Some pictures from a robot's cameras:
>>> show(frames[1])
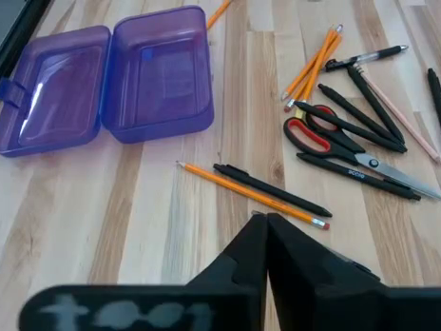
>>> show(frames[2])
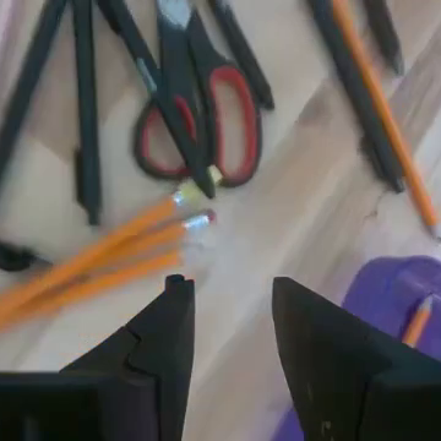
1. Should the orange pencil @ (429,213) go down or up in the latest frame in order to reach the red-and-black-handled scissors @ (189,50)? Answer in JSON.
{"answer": "up"}
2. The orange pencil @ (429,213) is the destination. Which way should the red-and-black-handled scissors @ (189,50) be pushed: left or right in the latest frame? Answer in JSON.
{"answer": "right"}
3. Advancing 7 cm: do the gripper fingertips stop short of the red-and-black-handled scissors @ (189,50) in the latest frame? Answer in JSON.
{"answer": true}
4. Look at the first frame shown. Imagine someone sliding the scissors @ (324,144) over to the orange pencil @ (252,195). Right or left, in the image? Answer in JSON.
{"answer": "left"}
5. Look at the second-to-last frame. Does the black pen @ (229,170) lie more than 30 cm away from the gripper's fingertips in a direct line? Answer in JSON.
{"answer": false}
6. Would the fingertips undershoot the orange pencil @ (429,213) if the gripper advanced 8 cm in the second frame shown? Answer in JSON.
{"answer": true}
